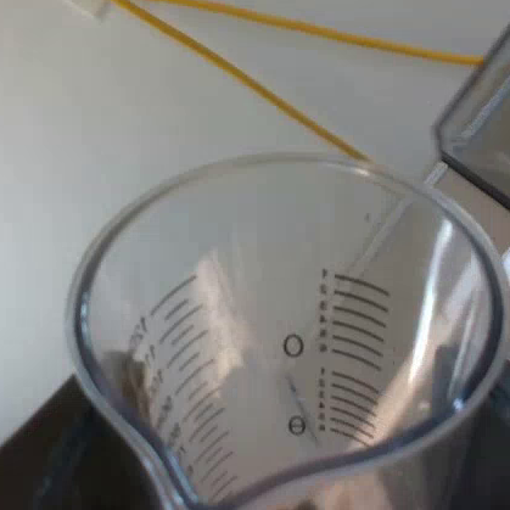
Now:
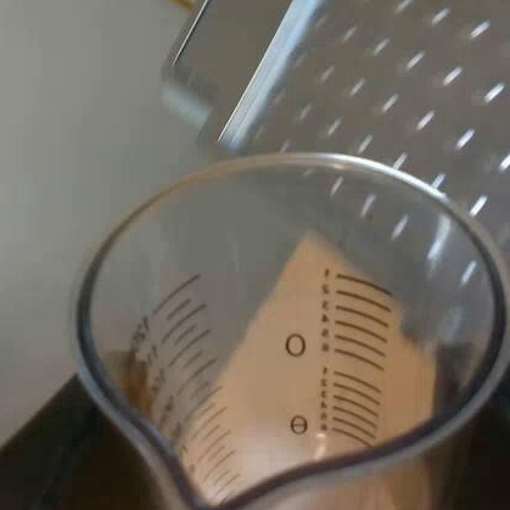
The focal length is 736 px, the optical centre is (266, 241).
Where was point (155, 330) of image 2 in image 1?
moved
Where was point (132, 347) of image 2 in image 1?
on the gripper
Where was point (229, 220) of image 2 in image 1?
moved
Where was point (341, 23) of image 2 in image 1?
hidden
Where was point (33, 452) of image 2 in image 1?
on the gripper
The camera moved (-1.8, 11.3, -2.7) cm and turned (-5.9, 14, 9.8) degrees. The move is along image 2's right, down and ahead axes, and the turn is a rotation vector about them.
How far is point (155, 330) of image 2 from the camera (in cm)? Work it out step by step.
In image 1: it moved, so can't triangulate
Depth ≈ 8.4 cm
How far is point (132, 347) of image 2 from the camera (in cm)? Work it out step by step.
In image 1: it moves with the camera, so can't triangulate
Depth ≈ 8.2 cm
